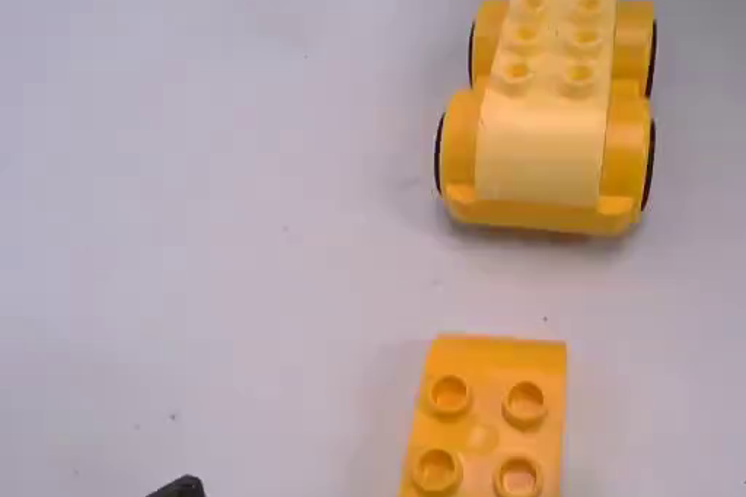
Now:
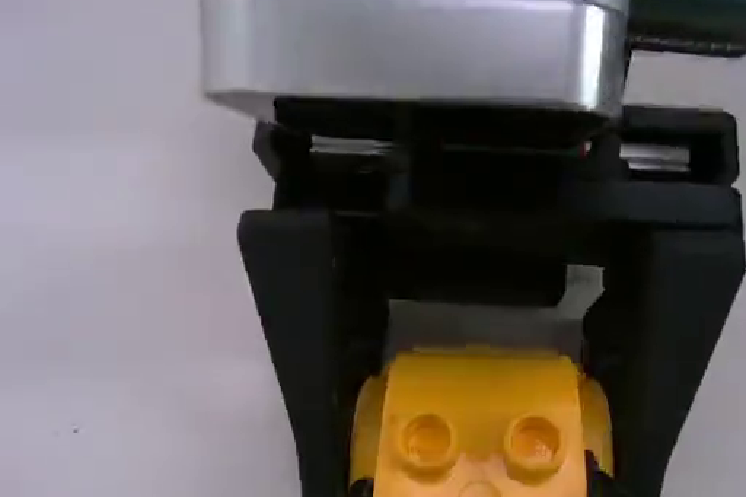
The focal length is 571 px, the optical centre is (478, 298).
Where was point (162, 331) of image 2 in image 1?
[373, 10]
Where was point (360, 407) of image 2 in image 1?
moved
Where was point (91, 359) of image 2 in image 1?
[327, 21]
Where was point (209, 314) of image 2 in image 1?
[405, 3]
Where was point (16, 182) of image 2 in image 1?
out of view
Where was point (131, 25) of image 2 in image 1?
out of view
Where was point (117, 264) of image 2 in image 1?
out of view
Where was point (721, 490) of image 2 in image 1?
out of view
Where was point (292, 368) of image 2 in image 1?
out of view
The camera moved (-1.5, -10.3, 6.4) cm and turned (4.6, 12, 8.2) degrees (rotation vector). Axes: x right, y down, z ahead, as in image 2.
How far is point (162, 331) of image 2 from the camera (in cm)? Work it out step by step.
Match in image 1: (373, 10)
Lens distortion: small
Without the rotation = (373, 10) rotated by (-4.6, -12, -8.2) degrees = (210, 75)
Parallax in y = 75 - 331 = -256 px
Pixels from centre = 75 - 298 = -223 px
Depth = (focal length * move down - pixels from centre * move ahead) / parallax = (571 * (-10.3) - (-223) * 6.4) / (-256) = (-5881.3 - (-1427.2)) / (-256) = -4454.1 / (-256) = 17.4 cm
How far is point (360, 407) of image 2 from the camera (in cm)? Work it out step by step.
Match in image 1: it moved, so can't triangulate
Depth by eye: about 11.2 cm
